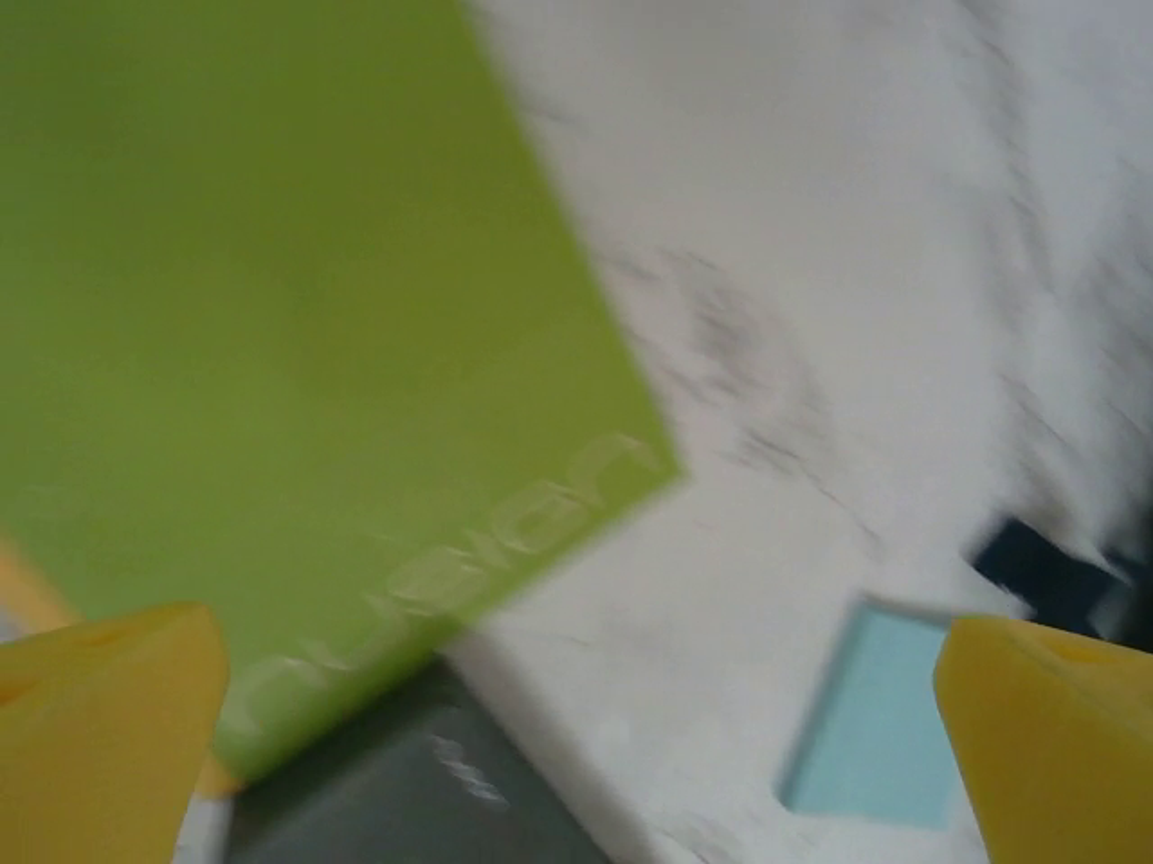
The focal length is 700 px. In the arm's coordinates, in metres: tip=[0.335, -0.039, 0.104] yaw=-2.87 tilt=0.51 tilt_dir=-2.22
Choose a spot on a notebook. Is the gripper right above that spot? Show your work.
Notebook: at (271, 323)
Spot straight below the gripper: (441, 484)
Error right in the picture ≈ -0.036 m
Error up in the picture ≈ 0.040 m
Picture right, in the arm's axes = (cos(yaw), sin(yaw)) = (cos(-2.87), sin(-2.87)) = (-0.963, -0.268)
Picture up, in the arm's axes = (-sin(yaw), cos(yaw)) = (0.268, -0.963)
Move = error right · picture right + error up · picture up = -0.036 · (-0.963, -0.268) + 0.040 · (0.268, -0.963) = (0.045, -0.029) m
Target = tip + move = (0.335, -0.039) + (0.045, -0.029) = (0.380, -0.068) m
Length of the move = √(0.045² + (-0.029)²) = 0.054 m
Lined up (within 0.02 m)? 0.054 ≥ 0.02, so no
